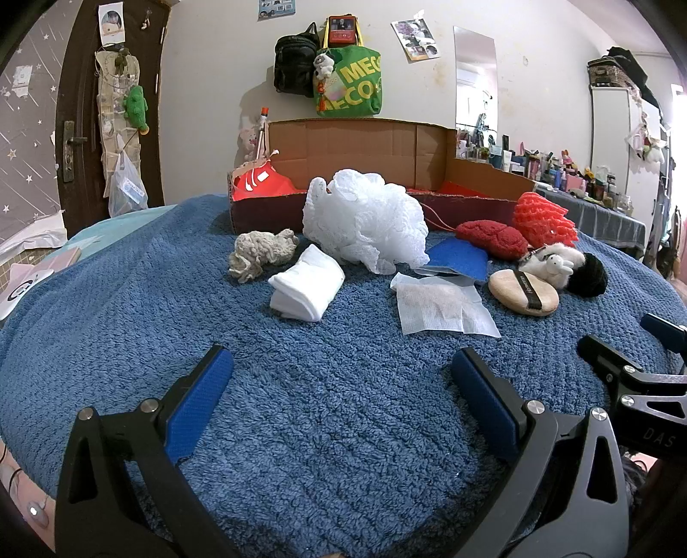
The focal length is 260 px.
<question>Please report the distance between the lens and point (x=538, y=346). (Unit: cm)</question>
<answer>It's about 10.6 cm away.</answer>
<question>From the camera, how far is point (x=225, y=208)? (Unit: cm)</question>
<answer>It's roughly 35.5 cm from the lens.</answer>
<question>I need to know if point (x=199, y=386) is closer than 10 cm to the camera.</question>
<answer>yes</answer>
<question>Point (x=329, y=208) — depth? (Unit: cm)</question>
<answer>That's 16.2 cm.</answer>
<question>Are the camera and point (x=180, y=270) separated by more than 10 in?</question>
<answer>no</answer>
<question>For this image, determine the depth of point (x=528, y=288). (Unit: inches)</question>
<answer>Depth: 5.5 in.</answer>
